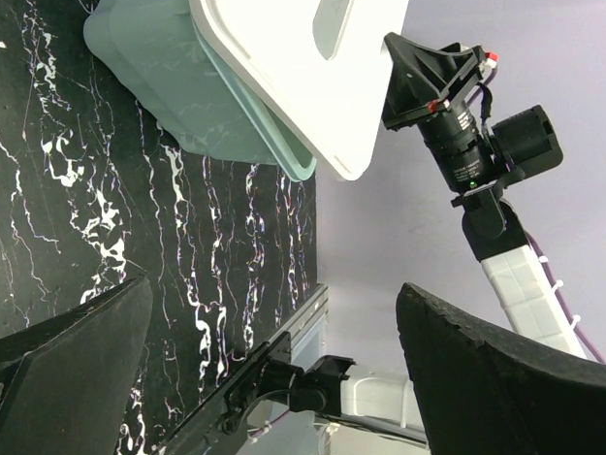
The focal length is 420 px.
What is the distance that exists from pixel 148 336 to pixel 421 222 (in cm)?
54.3

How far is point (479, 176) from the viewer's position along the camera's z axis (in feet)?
1.558

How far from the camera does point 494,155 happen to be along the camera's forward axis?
0.471m

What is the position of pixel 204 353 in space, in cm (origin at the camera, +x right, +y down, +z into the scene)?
(-12.7, 16.1, 52.7)

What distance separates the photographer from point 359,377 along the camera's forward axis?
59.7 cm

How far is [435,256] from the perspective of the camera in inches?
31.77

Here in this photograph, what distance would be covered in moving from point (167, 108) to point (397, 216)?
53.7 centimetres

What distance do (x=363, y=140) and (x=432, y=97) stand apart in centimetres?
10.8

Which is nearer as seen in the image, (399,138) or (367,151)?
(367,151)

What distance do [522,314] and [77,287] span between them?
1.546ft

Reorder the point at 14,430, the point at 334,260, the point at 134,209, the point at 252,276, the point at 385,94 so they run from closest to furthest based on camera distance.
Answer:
the point at 14,430
the point at 134,209
the point at 385,94
the point at 252,276
the point at 334,260

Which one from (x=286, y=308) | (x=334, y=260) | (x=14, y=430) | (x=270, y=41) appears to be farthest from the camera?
(x=334, y=260)

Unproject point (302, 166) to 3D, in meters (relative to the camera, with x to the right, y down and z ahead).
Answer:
(-0.002, -0.057, 0.397)

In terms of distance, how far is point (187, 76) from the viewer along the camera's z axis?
0.312 m

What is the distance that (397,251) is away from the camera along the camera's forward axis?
2.734ft

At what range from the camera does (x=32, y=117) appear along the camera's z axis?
0.976ft

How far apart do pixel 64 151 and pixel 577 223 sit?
744mm

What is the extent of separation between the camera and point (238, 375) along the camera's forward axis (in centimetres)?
61.9

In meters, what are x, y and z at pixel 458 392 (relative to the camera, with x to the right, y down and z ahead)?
(0.034, 0.036, 0.094)

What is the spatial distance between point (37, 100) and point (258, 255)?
385 millimetres

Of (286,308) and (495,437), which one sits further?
(286,308)

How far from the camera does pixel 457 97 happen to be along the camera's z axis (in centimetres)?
44.3

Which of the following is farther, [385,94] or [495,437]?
[385,94]
